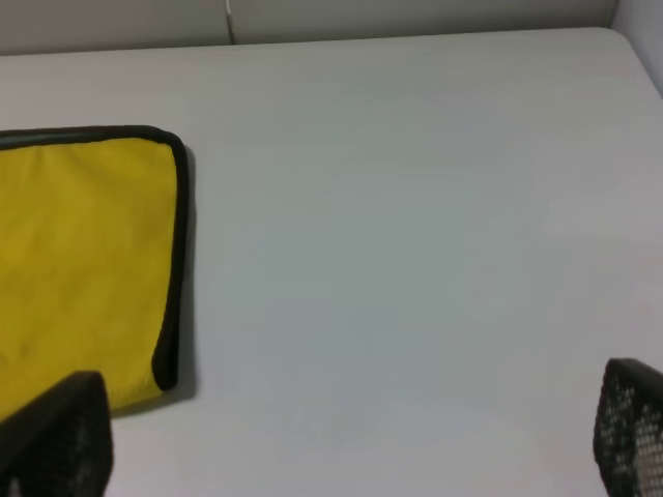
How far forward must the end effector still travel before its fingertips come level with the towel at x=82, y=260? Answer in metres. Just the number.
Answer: 0.334
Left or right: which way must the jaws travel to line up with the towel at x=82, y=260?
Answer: left
